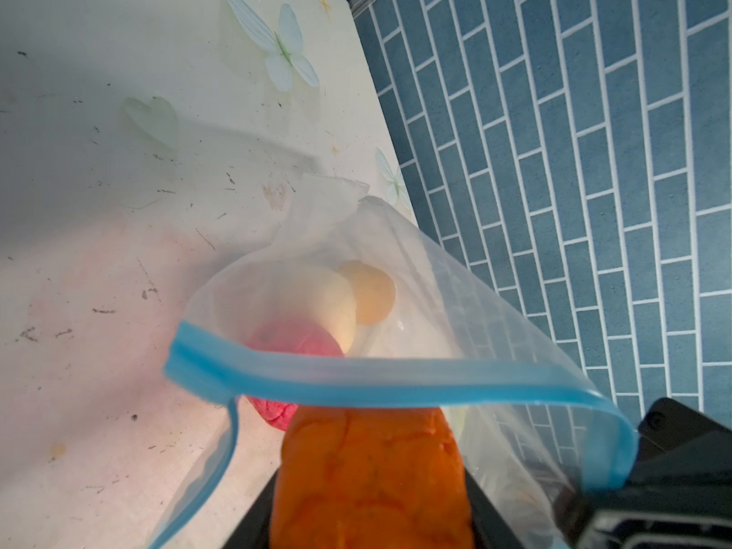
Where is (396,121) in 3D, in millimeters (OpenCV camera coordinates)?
(57, -268, 605)

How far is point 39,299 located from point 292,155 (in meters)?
0.233

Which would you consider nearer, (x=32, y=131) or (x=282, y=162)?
(x=32, y=131)

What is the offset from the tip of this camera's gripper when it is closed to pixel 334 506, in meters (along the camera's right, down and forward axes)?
(-0.006, -0.013, -0.029)

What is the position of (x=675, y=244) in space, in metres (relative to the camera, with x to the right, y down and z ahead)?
(0.476, -0.042, 0.474)

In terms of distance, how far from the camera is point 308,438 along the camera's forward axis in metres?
0.069

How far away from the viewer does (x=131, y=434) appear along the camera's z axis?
0.172 metres

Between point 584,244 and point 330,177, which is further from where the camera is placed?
point 584,244

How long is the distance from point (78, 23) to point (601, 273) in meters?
0.687

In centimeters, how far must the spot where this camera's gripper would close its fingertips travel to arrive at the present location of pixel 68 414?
16.5

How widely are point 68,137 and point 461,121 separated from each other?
52.7 cm

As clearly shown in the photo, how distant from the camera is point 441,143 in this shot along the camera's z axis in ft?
1.904

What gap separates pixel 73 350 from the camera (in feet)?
0.527

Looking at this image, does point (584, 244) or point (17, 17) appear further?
point (584, 244)

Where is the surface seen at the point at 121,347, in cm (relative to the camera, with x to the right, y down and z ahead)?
(-14.3, 4.0, 17.8)

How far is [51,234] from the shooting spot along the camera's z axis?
6.51 inches

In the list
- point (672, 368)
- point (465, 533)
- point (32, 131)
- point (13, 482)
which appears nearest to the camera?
point (465, 533)

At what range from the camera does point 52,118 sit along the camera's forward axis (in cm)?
17.8

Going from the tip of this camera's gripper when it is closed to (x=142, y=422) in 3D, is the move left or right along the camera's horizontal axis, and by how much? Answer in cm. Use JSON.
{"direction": "left", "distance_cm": 13.2}

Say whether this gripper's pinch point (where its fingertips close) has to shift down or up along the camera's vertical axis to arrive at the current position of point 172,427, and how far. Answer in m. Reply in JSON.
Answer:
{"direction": "down", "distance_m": 0.032}

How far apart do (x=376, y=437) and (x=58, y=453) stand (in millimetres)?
180

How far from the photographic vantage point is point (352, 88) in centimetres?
46.2

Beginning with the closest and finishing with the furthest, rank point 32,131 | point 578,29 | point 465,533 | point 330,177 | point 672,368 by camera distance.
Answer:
point 465,533
point 32,131
point 330,177
point 578,29
point 672,368

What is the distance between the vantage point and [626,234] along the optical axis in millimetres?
499

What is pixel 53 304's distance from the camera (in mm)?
159

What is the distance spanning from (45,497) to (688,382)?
0.832 metres

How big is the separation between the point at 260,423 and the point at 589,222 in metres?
0.566
